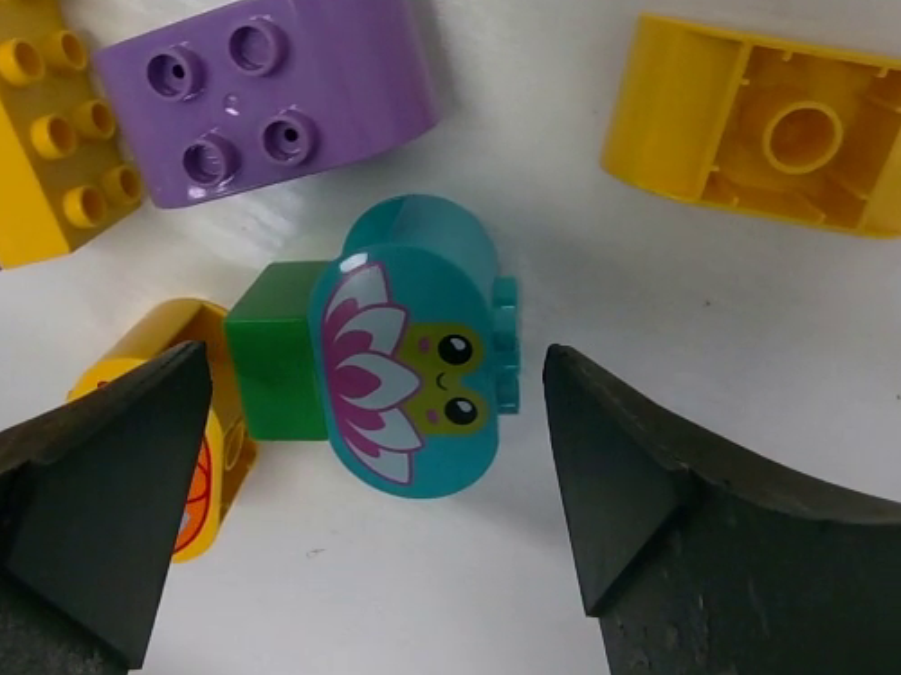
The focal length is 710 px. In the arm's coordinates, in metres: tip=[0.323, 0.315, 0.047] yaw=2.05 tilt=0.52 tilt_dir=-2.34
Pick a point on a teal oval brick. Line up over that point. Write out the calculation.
Teal oval brick: pixel (413, 339)
Where the gripper would land: (373, 361)
Gap right in the image ≈ 0.009 m
Gap up in the image ≈ 0.007 m
Image right, in the arm's axes = (cos(yaw), sin(yaw)) = (cos(2.05), sin(2.05)) = (-0.461, 0.887)
Image up, in the arm's axes = (-sin(yaw), cos(yaw)) = (-0.887, -0.461)
Move = gap right · image right + gap up · image up = 0.009 · (-0.461, 0.887) + 0.007 · (-0.887, -0.461) = (-0.010, 0.005) m
New position = tip + move = (0.323, 0.315) + (-0.010, 0.005) = (0.313, 0.320) m
Distance to move = √((-0.010)² + 0.005²) = 0.011 m
Already lined up (within 0.02 m)? 0.011 < 0.02, so yes
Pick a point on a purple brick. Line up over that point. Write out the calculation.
Purple brick: pixel (289, 87)
Where the gripper would land: (373, 361)
Gap right in the image ≈ -0.012 m
Gap up in the image ≈ 0.057 m
Image right, in the arm's axes = (cos(yaw), sin(yaw)) = (cos(2.05), sin(2.05)) = (-0.461, 0.887)
Image up, in the arm's axes = (-sin(yaw), cos(yaw)) = (-0.887, -0.461)
Move = gap right · image right + gap up · image up = -0.012 · (-0.461, 0.887) + 0.057 · (-0.887, -0.461) = (-0.045, -0.037) m
New position = tip + move = (0.323, 0.315) + (-0.045, -0.037) = (0.278, 0.278) m
Distance to move = √((-0.045)² + (-0.037)²) = 0.058 m
Already lined up (within 0.02 m)? 0.058 ≥ 0.02, so no
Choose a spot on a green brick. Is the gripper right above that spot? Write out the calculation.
Green brick: pixel (273, 348)
Where the gripper would land: (373, 361)
Gap right in the image ≈ -0.021 m
Gap up in the image ≈ 0.002 m
Image right, in the arm's axes = (cos(yaw), sin(yaw)) = (cos(2.05), sin(2.05)) = (-0.461, 0.887)
Image up, in the arm's axes = (-sin(yaw), cos(yaw)) = (-0.887, -0.461)
Move = gap right · image right + gap up · image up = -0.021 · (-0.461, 0.887) + 0.002 · (-0.887, -0.461) = (0.008, -0.020) m
New position = tip + move = (0.323, 0.315) + (0.008, -0.020) = (0.331, 0.295) m
Distance to move = √(0.008² + (-0.020)²) = 0.022 m
Lined up (within 0.02 m)? 0.022 ≥ 0.02, so no
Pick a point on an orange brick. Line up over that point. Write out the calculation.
Orange brick: pixel (782, 132)
Where the gripper would land: (373, 361)
Gap right in the image ≈ 0.076 m
Gap up in the image ≈ 0.048 m
Image right, in the arm's axes = (cos(yaw), sin(yaw)) = (cos(2.05), sin(2.05)) = (-0.461, 0.887)
Image up, in the arm's axes = (-sin(yaw), cos(yaw)) = (-0.887, -0.461)
Move = gap right · image right + gap up · image up = 0.076 · (-0.461, 0.887) + 0.048 · (-0.887, -0.461) = (-0.078, 0.045) m
New position = tip + move = (0.323, 0.315) + (-0.078, 0.045) = (0.245, 0.360) m
Distance to move = √((-0.078)² + 0.045²) = 0.090 m
Already lined up (within 0.02 m)? 0.090 ≥ 0.02, so no
